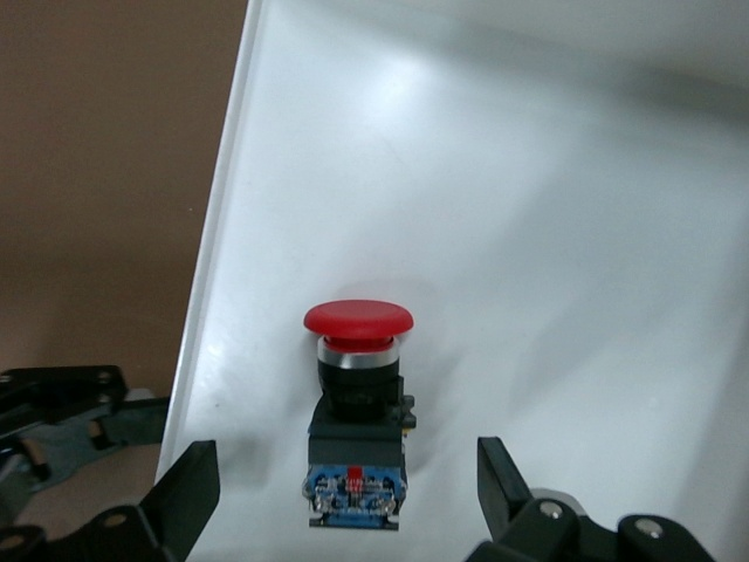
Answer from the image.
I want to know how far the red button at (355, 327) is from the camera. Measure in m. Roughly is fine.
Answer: 0.20 metres
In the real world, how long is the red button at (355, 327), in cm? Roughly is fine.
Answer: 5 centimetres
